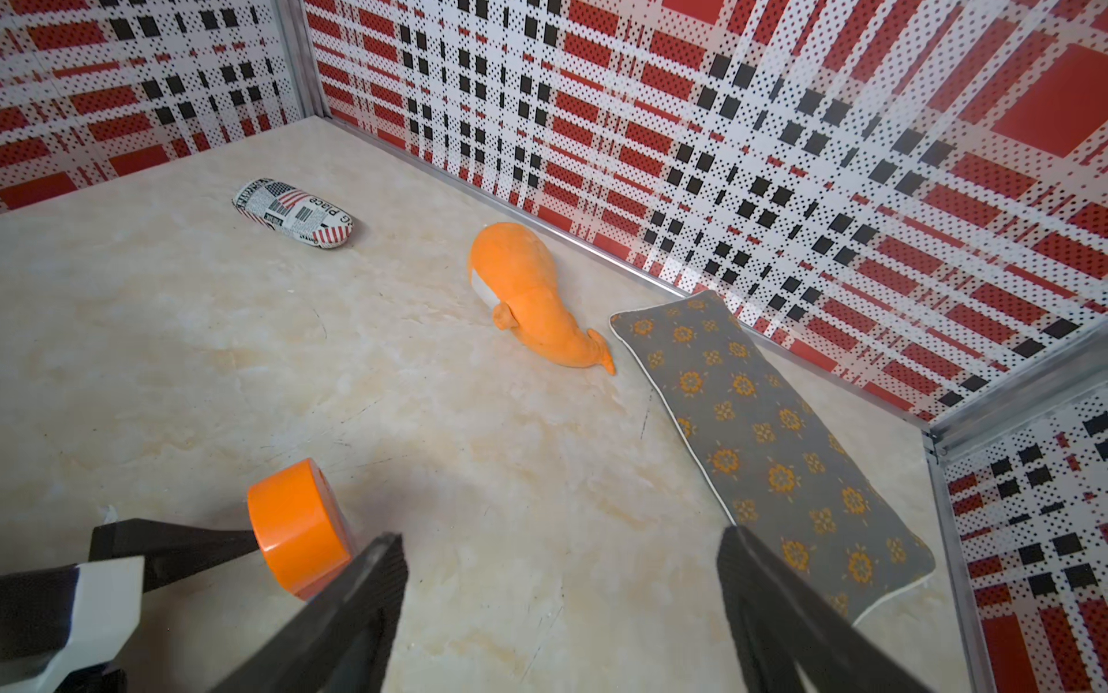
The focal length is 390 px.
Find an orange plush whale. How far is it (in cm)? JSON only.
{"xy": [513, 272], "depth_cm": 45.0}
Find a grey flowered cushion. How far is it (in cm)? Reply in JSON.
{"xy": [782, 474], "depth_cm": 37.9}
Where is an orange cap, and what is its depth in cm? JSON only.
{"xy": [298, 521], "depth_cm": 21.0}
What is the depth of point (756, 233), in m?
0.56
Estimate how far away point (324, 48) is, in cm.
69.1
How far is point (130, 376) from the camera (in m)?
0.37
